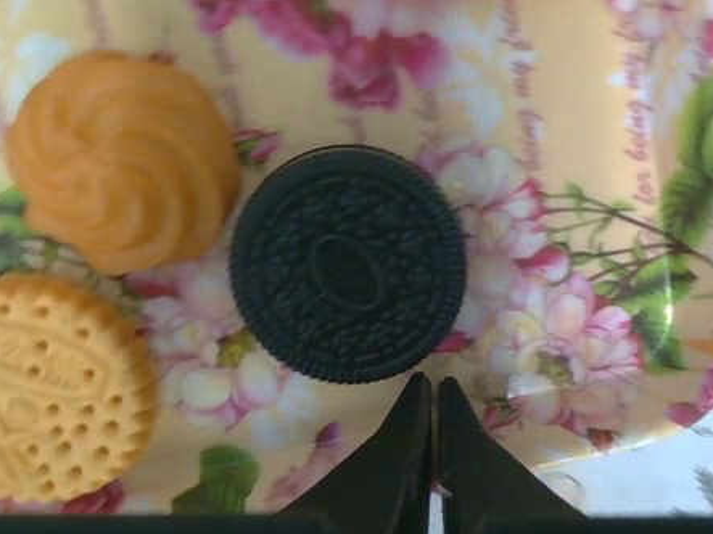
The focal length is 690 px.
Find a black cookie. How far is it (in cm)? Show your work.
Location: (350, 264)
Opposite edges: (347, 145), (347, 383)
Span in pixels = 383 - 145 = 238 px
Real span ≈ 4.5 cm
Depth = focal length × real span / span in pixels = 690 × 4.5 / 238 = 13.0 cm
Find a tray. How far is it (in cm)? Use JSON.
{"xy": [615, 150], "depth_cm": 14.2}
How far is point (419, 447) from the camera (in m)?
0.104
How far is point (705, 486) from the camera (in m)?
0.167
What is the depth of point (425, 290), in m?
0.131
